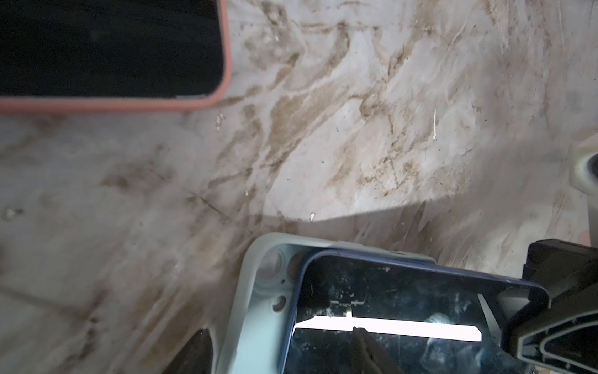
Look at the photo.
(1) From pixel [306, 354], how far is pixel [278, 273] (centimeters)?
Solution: 3.6 cm
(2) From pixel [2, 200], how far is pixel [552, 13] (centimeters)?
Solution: 40.5 cm
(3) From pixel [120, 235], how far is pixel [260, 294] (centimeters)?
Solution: 5.7 cm
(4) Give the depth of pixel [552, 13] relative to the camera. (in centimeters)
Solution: 25.9 cm
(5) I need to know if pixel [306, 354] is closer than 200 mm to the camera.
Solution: yes
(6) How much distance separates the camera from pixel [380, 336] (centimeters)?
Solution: 11.5 cm
